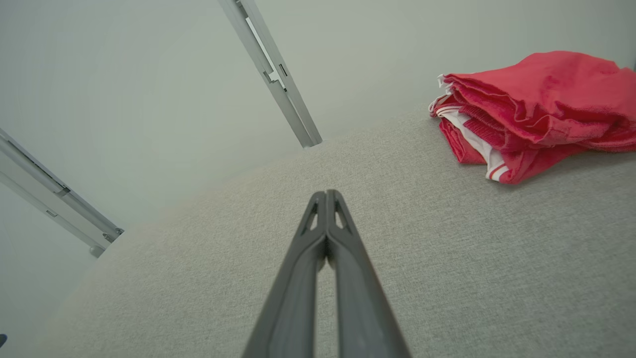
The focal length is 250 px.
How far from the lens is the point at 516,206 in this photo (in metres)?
0.209

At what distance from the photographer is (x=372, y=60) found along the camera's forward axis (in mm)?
661

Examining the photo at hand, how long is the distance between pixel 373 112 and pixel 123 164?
3.072ft

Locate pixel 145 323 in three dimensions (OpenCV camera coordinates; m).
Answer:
(-0.219, 0.186, 0.305)

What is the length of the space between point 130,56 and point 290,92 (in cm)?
47.4

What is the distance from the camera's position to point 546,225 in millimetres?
186

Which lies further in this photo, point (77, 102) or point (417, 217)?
point (77, 102)

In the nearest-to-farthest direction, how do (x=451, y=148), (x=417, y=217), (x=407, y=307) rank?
(x=407, y=307) < (x=417, y=217) < (x=451, y=148)

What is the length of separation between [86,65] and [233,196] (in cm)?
69.9

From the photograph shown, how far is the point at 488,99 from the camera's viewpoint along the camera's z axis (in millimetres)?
228

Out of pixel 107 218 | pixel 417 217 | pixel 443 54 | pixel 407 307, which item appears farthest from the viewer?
pixel 107 218

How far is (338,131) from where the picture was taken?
0.789 metres

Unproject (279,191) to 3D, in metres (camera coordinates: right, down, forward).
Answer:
(-0.060, 0.022, 0.399)

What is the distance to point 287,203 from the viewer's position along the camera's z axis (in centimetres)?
36.1

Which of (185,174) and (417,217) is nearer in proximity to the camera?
(417,217)

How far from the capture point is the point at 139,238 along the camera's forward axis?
524 millimetres

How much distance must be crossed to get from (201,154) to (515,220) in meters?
0.897

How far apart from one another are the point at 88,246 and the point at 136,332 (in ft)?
3.396

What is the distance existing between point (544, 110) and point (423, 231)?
0.141m

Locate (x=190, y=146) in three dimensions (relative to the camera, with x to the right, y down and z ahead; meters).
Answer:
(-0.443, -0.112, 0.857)

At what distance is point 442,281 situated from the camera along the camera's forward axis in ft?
0.627

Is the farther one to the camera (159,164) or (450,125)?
(159,164)

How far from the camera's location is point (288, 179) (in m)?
0.417
